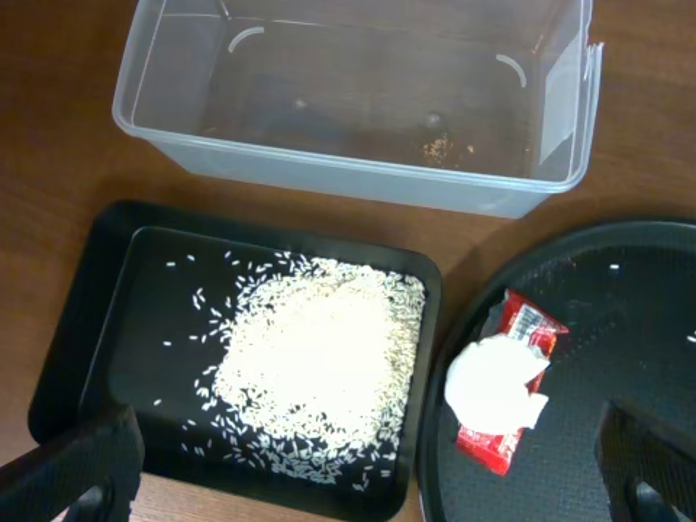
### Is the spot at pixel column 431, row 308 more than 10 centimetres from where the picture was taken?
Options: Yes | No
Yes

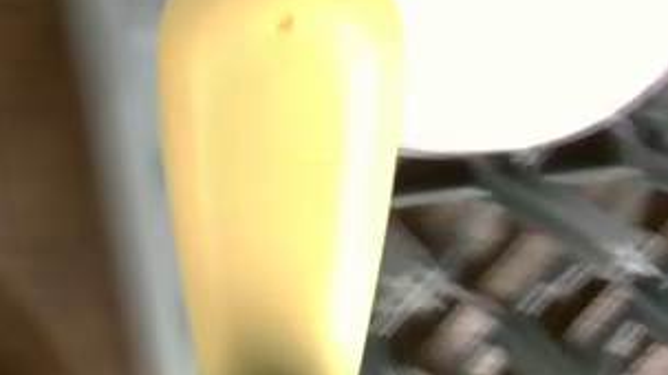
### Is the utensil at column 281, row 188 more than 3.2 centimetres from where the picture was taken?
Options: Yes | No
Yes

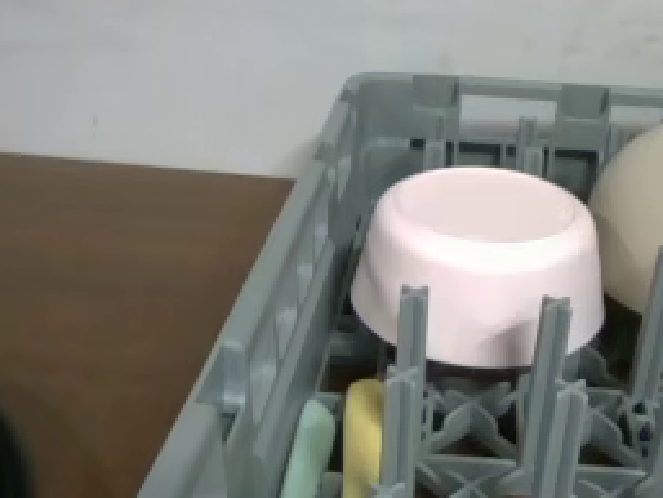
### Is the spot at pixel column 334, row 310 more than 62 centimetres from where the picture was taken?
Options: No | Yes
No

